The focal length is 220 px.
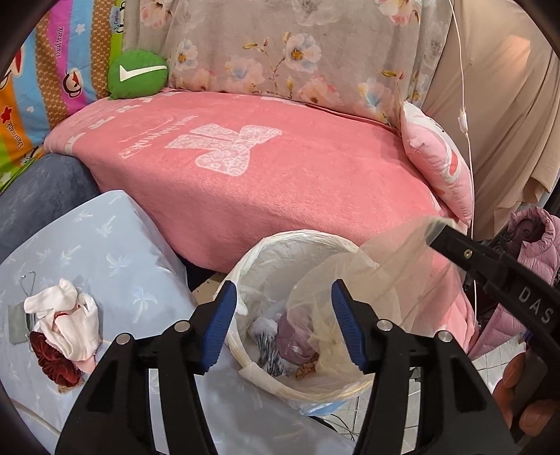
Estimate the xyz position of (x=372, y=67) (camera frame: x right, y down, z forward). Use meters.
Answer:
(0.336, -0.620, 0.606)

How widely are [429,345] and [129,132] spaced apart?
27.84 inches

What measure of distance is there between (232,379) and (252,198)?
0.874 ft

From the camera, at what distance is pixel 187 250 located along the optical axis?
45.5 cm

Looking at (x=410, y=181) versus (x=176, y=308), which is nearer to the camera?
(x=176, y=308)

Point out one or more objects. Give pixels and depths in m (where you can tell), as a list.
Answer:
- purple garment [298,336]
- round white bin [261,376]: 0.181 m
- pink pillow [438,158]: 0.459 m
- green round cushion [137,74]: 0.666 m
- white cord [464,119]
- pink blanket [263,168]: 0.403 m

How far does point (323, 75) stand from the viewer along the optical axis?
686 mm

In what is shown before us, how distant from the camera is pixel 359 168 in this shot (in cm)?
47.9

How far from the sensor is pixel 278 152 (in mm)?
460

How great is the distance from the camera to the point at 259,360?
1.021 ft

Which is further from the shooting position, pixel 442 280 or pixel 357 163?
pixel 357 163

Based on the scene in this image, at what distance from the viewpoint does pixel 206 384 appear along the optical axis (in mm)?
173

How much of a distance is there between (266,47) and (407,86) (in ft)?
1.902

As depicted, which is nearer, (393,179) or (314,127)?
(393,179)

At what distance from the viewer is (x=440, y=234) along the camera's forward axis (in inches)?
4.57

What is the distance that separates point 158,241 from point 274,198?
25.5 cm

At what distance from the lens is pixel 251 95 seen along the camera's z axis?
850 mm

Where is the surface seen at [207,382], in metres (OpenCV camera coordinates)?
(-0.082, 0.163, 0.175)
